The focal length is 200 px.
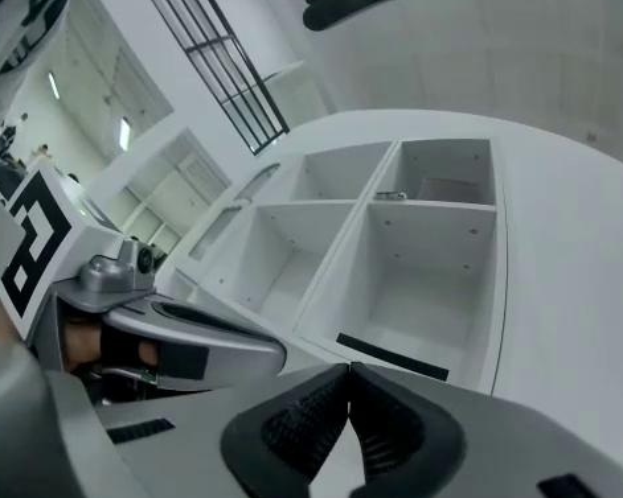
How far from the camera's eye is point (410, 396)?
0.061 meters

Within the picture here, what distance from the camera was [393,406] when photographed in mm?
63

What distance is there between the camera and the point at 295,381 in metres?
0.081

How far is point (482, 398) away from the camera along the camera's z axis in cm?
4.7

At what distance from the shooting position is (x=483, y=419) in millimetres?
37

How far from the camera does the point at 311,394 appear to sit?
0.233 feet

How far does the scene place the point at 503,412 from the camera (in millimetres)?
35
